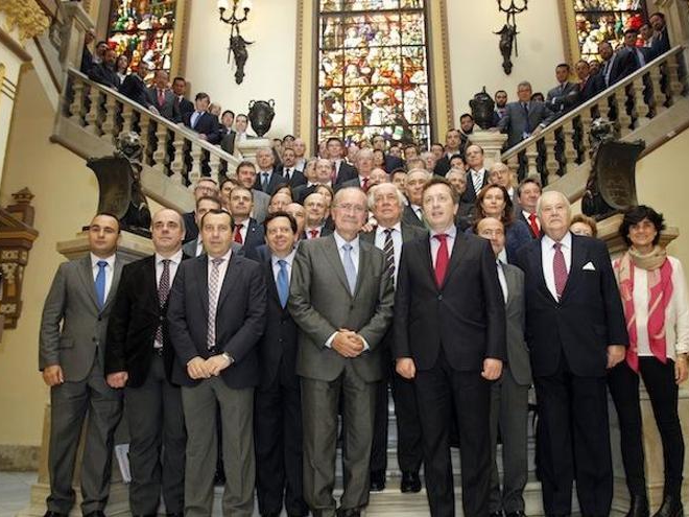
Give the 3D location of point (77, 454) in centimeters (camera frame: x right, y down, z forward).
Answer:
(-141, 104, 326)

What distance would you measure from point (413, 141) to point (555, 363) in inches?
289

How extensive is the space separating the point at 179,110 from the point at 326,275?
6228mm

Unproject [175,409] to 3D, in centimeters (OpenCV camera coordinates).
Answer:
(-80, 72, 292)

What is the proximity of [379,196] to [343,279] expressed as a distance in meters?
0.66

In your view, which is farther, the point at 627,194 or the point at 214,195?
the point at 214,195

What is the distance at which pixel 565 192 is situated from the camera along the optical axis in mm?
6264

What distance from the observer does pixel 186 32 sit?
34.4 ft

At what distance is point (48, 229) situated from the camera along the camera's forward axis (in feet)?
21.8

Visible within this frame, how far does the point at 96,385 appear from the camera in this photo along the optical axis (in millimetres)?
3086

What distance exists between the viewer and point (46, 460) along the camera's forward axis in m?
3.30

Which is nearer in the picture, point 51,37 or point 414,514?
point 414,514

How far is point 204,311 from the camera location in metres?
2.88

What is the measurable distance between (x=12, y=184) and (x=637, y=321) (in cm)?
649

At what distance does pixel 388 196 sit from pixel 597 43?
834 cm

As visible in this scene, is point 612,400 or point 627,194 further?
point 627,194

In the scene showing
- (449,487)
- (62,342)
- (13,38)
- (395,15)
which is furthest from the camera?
(395,15)

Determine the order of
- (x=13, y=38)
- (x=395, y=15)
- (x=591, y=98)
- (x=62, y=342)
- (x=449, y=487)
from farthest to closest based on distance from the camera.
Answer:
(x=395, y=15), (x=591, y=98), (x=13, y=38), (x=62, y=342), (x=449, y=487)

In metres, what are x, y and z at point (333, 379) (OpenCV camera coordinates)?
(-0.05, 0.55, 2.76)

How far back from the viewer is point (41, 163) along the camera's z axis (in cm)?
684

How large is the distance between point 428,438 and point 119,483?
5.64ft

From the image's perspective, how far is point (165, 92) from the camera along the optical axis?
331 inches

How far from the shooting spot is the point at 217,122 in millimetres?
8061
